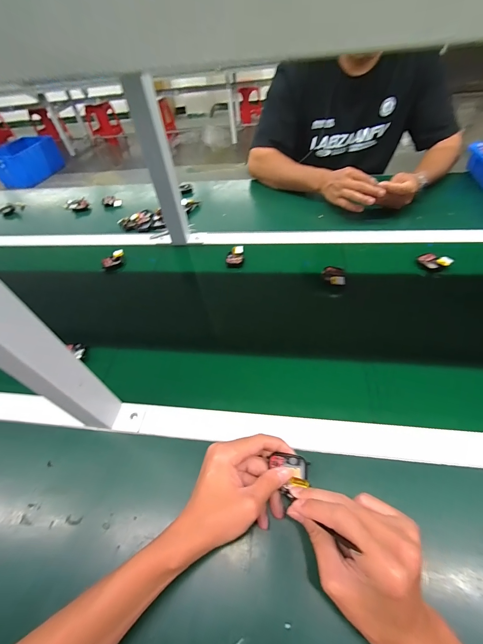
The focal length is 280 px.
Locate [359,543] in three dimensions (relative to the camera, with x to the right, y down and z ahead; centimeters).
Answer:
(9.1, 17.1, 21.5)

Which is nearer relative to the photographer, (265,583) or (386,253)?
(265,583)

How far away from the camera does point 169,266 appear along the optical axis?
677 millimetres

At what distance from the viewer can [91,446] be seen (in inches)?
15.43

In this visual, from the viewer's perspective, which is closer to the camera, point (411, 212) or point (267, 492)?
point (267, 492)

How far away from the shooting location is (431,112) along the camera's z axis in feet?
2.410

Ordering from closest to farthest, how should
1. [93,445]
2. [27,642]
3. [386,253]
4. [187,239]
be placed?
[27,642]
[93,445]
[386,253]
[187,239]

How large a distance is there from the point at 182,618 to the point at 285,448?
0.183 metres

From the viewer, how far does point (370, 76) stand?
699 mm

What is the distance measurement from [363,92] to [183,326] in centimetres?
77.9

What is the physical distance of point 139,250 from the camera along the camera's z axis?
65.2 centimetres

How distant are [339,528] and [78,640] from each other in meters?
0.228

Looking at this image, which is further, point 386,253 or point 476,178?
point 476,178

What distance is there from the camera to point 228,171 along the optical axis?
2.373 m

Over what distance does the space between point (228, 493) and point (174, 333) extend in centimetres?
56.8

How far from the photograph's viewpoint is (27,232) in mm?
888

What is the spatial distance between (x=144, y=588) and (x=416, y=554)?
226 mm

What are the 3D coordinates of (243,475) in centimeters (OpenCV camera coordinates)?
(0.2, 17.6, 32.1)

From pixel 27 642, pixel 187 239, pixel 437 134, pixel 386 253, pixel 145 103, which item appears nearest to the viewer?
pixel 27 642

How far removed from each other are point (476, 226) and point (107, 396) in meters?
0.794

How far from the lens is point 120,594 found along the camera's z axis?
23.4 centimetres

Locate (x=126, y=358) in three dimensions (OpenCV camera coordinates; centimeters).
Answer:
(-20.1, 6.3, 48.8)

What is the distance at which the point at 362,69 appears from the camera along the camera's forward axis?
2.276ft
